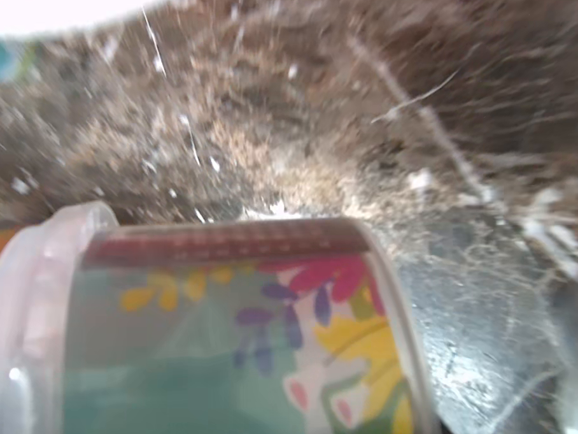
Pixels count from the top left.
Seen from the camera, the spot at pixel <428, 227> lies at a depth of 0.183 metres.
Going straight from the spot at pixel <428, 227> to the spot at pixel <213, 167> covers 0.099 metres.
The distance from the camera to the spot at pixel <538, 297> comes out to 0.177 metres.
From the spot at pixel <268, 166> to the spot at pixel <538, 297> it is 0.113 metres.
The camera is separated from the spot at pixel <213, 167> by 0.209 metres.
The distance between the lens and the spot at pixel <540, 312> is 0.178 metres.
